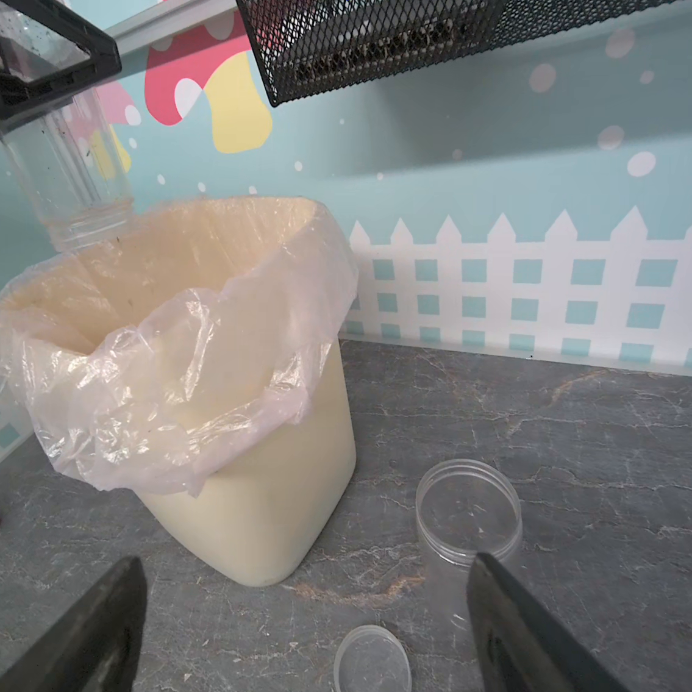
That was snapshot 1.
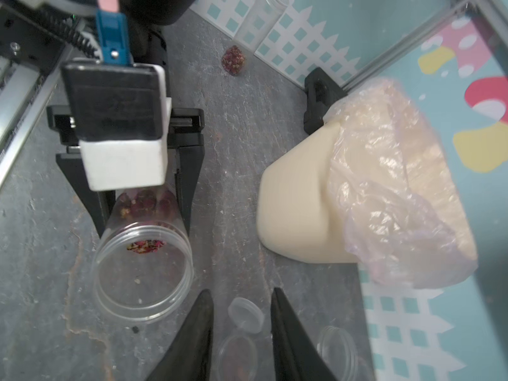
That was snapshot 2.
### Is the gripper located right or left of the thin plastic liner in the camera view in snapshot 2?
left

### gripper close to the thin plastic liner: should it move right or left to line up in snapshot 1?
left

